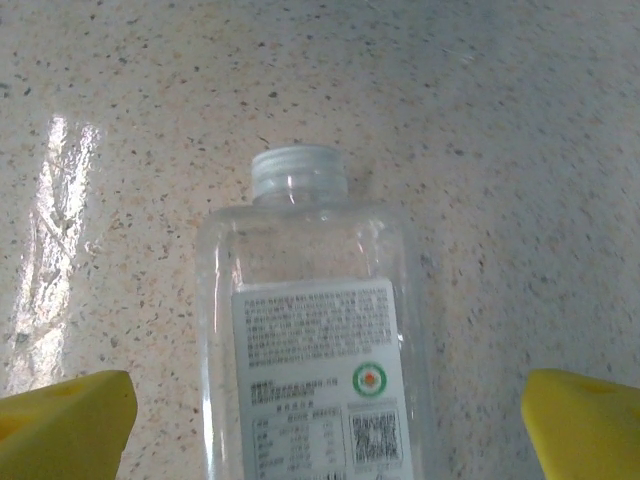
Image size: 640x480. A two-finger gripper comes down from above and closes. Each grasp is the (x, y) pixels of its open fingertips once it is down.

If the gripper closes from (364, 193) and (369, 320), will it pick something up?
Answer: No

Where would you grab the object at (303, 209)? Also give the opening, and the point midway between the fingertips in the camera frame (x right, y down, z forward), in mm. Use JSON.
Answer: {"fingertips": [[295, 239], [297, 142]], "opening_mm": 46, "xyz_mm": [-12, -25, 182]}

